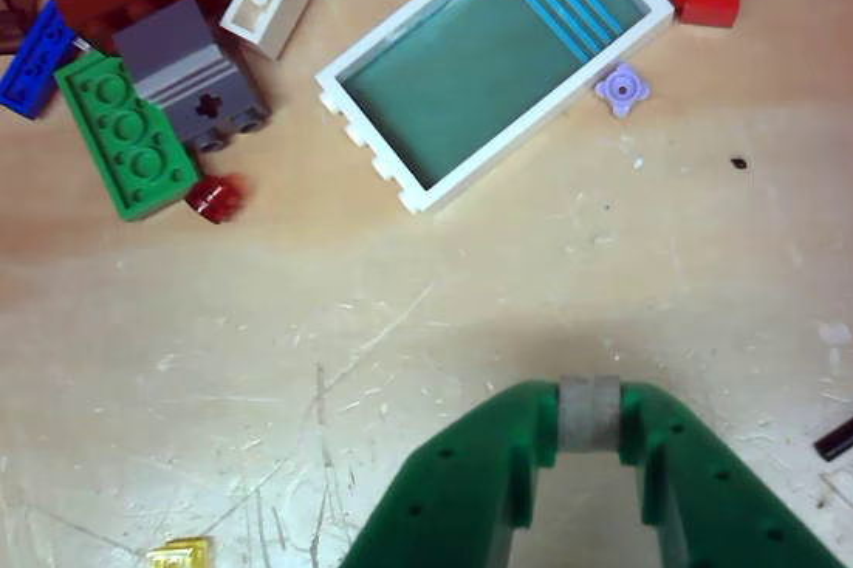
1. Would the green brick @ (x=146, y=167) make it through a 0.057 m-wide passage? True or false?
True.
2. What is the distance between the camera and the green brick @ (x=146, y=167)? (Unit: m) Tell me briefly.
The depth of the green brick @ (x=146, y=167) is 0.153 m.
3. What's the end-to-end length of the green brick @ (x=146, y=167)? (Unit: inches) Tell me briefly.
The true length of the green brick @ (x=146, y=167), not its pixel size, is 2.0 in.
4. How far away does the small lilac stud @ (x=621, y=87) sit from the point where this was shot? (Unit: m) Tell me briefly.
The distance between the lens and the small lilac stud @ (x=621, y=87) is 0.156 m.
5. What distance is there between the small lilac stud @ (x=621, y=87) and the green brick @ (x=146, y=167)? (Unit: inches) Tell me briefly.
The small lilac stud @ (x=621, y=87) and the green brick @ (x=146, y=167) are 5.4 in apart.
